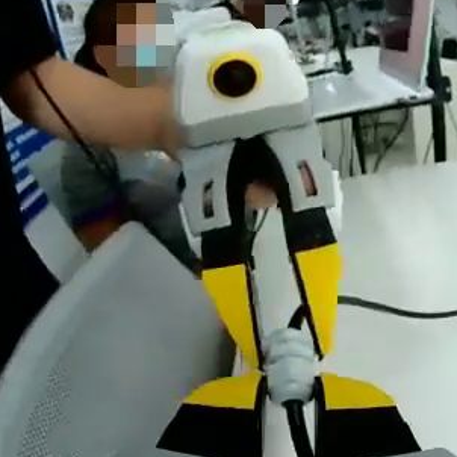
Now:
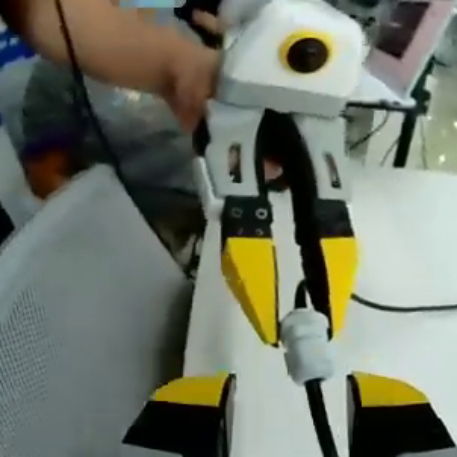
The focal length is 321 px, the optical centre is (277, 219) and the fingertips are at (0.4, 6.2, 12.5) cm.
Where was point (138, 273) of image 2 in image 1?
[181, 314]
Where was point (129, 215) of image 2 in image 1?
[165, 263]
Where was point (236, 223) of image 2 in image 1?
[214, 255]
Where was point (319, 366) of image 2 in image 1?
[291, 386]
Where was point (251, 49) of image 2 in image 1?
[185, 89]
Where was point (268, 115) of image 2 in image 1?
[239, 145]
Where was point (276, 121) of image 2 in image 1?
[248, 148]
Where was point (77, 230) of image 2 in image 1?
[115, 285]
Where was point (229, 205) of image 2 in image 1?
[205, 240]
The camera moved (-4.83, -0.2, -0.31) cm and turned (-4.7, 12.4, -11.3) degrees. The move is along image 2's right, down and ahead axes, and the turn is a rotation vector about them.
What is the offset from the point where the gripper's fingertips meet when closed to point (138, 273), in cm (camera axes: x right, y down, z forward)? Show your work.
In image 1: (181, 314)
Lens distortion: large, but it has little effect on this depth
Corrected for the turn = (181, 314) rotated by (4.7, -12.4, 11.3) degrees = (86, 265)
Parallax in x = 86 - 138 = -52 px
Pixels from centre = 86 - 277 = -191 px
Depth = (focal length * move right - pixels from centre * move ahead) / parallax = (321 * (-4.83) - (-191) * (-0.31)) / (-52) = (-1550.43 - 59.21) / (-52) = -1609.64 / (-52) = 31.0 cm
Right of the camera: about -14.6 cm
Down from the camera: about 5.6 cm
Offset = (right, down, depth) - fingertips = (-14.6, 5.6, 31.0) - (0.4, 6.2, 12.5) = (-15.0, -0.6, 18.5) cm
Between the fingers? no
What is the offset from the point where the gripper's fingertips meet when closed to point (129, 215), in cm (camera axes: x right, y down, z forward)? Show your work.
In image 1: (165, 263)
Lens distortion: too large to triangulate
Depth: about 31.4 cm
Right of the camera: about -15.7 cm
Down from the camera: about -0.4 cm
Offset = (right, down, depth) - fingertips = (-15.7, -0.4, 31.4) - (0.4, 6.2, 12.5) = (-16.1, -6.6, 18.9) cm
Between the fingers? no
